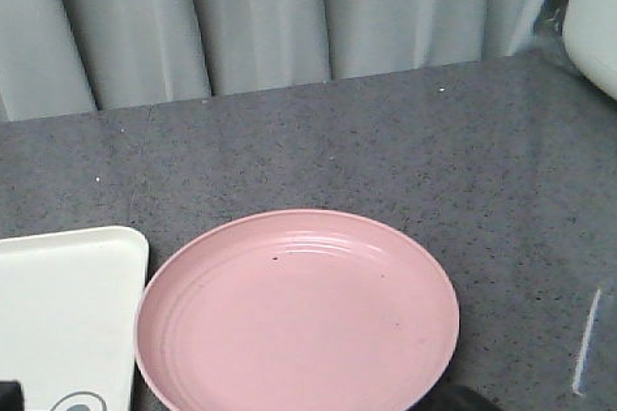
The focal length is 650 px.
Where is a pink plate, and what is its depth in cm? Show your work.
Position in the image: (295, 328)
Opposite edges: (136, 330), (457, 330)
Apparent size = 457 - 136 = 321 px
Actual size ≈ 19.4 cm
Depth = focal length × actual size / apparent size = 650 × 19.4 / 321 = 39.3 cm
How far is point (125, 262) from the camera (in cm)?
49.4
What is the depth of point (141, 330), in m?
0.41
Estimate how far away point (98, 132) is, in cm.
68.1
